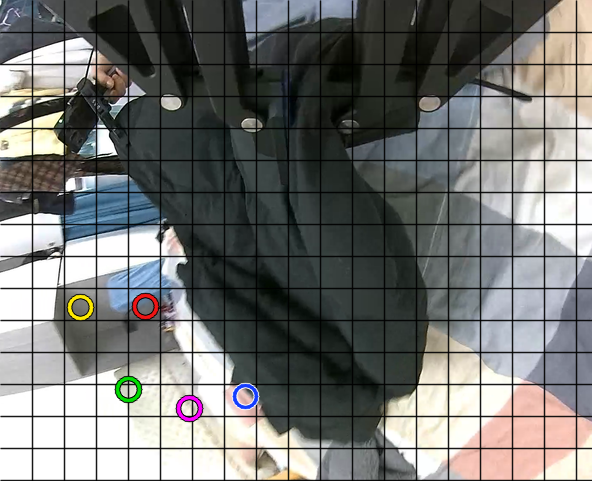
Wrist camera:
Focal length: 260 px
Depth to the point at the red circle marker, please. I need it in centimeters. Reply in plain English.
Looking through the camera, the point at the red circle marker is about 157.3 cm away.
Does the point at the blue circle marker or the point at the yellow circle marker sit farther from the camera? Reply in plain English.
Between the point at the blue circle marker and the point at the yellow circle marker, the one lying at greater depth is the point at the yellow circle marker.
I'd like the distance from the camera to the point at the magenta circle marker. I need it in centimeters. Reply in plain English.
Along the camera's viewing axis, the point at the magenta circle marker is 105.3 cm out.
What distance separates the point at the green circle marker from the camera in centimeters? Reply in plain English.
The picture puts the point at the green circle marker at a depth of 104.9 cm.
